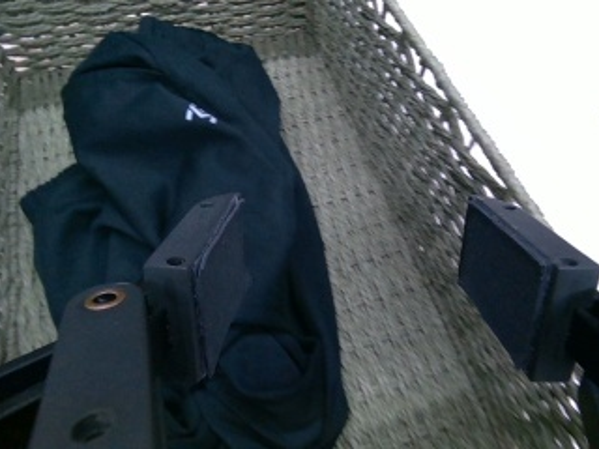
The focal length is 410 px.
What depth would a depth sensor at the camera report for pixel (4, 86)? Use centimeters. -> around 32.0 cm
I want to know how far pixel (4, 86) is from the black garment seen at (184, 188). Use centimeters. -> around 20.2 cm
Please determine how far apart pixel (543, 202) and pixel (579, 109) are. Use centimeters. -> around 10.5 cm
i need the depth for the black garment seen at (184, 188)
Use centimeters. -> around 22.9 cm
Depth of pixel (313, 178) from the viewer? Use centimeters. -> around 30.1 cm
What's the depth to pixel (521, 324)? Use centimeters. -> around 7.9 cm
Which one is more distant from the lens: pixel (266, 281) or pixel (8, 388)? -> pixel (266, 281)
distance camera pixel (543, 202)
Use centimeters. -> around 27.6 cm
